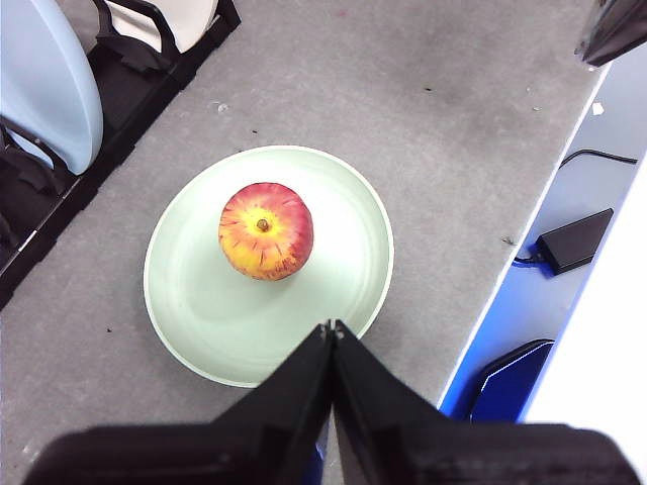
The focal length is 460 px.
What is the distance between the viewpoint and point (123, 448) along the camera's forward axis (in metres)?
0.054

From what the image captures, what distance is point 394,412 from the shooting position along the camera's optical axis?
82 millimetres

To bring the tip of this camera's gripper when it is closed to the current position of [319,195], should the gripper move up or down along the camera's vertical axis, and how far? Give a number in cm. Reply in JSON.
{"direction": "up", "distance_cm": 6.8}

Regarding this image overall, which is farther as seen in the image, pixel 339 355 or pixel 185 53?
pixel 185 53

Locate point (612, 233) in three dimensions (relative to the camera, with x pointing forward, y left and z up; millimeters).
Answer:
(343, -209, 7)

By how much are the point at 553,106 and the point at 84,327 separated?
0.437 meters

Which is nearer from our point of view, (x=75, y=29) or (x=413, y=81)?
(x=413, y=81)

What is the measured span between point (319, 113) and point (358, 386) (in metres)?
0.370

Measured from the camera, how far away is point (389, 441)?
0.062 meters

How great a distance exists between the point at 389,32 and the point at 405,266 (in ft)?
0.794

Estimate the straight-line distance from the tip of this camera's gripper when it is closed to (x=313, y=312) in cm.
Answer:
22.3

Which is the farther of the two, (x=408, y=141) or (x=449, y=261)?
(x=408, y=141)

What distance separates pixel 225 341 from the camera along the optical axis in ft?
1.168

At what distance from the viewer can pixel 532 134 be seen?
1.265ft

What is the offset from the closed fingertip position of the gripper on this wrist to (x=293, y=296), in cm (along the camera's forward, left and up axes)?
(23.0, 2.9, -1.5)

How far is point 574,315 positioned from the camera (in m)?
0.325

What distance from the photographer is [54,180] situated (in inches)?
16.34

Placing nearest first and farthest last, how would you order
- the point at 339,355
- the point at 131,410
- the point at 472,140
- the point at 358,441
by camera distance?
the point at 358,441 → the point at 339,355 → the point at 131,410 → the point at 472,140

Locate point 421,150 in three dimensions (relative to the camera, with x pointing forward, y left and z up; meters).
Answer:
(0.398, -0.078, 0.081)

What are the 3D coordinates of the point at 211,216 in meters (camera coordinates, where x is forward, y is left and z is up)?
(0.401, 0.104, 0.023)

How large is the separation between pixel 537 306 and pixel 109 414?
1.037 metres

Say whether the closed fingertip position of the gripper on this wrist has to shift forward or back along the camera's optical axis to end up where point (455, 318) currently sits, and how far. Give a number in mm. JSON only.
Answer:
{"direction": "forward", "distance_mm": 207}

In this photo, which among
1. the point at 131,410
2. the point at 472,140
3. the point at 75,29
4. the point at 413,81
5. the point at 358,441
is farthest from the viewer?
the point at 75,29

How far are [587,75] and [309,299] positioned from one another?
0.307 metres

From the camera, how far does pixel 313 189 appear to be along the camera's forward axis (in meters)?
0.397

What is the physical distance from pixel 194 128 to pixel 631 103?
1.306 meters

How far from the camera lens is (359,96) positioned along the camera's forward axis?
0.429m
